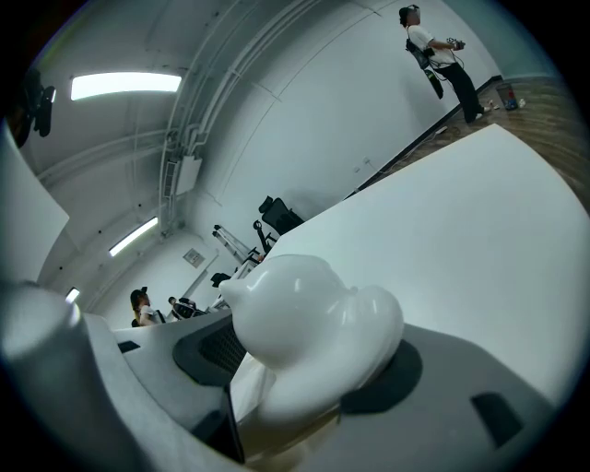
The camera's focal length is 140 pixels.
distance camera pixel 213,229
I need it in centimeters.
359 cm, roughly.
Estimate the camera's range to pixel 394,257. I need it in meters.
Its depth is about 0.15 m.
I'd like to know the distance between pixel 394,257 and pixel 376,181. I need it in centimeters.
247 cm or so.
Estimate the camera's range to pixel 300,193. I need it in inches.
Estimated at 101 in.
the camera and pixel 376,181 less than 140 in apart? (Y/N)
Y
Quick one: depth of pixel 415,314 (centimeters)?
Its depth is about 9 cm.
